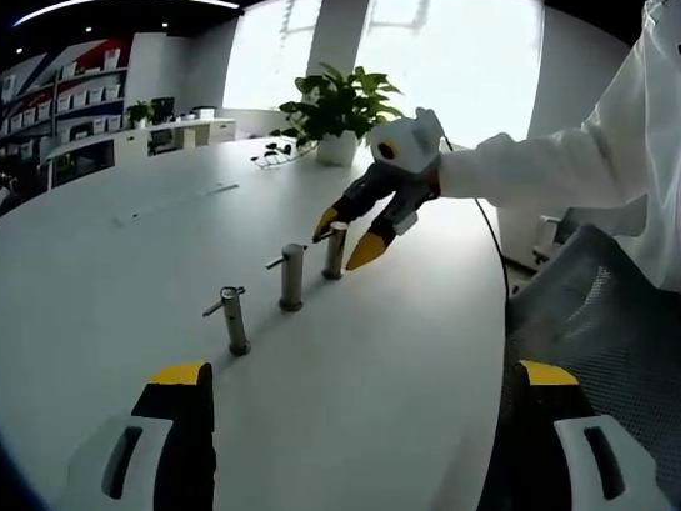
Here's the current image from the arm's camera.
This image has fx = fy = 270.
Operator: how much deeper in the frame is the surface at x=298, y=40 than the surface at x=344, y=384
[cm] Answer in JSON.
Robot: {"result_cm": 225.1}
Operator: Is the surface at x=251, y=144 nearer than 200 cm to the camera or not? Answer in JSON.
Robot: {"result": true}
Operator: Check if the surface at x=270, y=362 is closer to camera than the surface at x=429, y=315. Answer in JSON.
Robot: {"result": true}
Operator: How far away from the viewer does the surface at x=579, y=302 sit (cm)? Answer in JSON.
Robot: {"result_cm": 20.6}
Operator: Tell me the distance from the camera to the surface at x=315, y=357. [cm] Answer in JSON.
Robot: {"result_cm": 21.4}
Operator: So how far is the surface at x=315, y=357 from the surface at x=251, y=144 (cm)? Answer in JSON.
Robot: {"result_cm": 112.3}
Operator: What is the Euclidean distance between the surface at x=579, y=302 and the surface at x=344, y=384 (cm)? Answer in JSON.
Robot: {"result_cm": 27.2}
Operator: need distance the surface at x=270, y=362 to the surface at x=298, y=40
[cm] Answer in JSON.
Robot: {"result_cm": 357.5}
